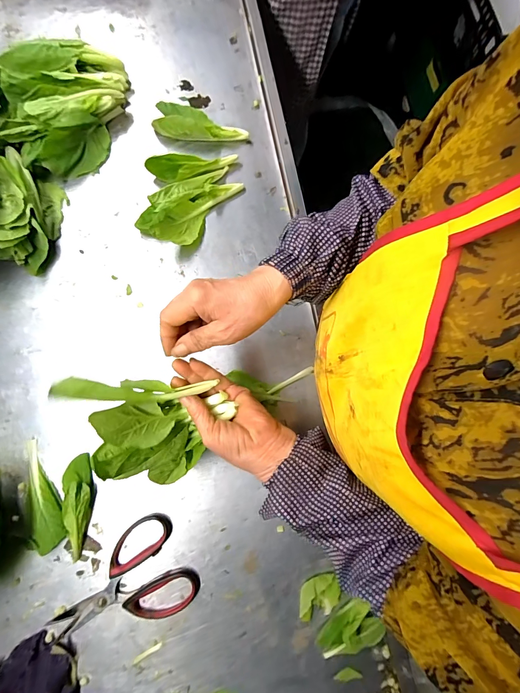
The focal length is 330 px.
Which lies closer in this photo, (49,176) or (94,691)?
(94,691)

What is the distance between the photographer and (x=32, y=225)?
476mm

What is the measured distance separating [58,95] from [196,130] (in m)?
0.21

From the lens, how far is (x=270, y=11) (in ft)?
2.23

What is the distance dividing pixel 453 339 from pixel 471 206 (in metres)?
0.07

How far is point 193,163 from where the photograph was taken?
1.725 feet

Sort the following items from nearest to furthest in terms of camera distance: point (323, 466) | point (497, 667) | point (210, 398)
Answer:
point (497, 667) → point (323, 466) → point (210, 398)

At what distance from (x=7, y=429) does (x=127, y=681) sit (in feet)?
1.16

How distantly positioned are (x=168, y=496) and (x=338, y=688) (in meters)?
0.31

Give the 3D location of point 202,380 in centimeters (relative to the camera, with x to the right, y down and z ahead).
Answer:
(-6.3, 3.8, 36.5)

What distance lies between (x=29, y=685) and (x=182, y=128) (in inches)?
30.45

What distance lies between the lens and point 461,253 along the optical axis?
18.9 cm

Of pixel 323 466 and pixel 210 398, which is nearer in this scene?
pixel 323 466

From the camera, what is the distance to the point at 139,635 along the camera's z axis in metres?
0.41

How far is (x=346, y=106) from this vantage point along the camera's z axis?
150.2cm

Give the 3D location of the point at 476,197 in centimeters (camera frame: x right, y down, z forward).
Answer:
(12.1, -8.3, 18.5)

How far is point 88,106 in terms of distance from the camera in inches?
20.21

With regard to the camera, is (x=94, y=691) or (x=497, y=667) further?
(x=94, y=691)

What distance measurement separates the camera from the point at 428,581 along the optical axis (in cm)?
26.1

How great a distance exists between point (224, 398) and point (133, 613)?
1.003ft

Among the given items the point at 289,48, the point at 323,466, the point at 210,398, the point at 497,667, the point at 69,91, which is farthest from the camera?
the point at 289,48

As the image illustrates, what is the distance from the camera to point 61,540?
1.394ft

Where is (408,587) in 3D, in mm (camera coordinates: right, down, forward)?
(119, 193, 265)
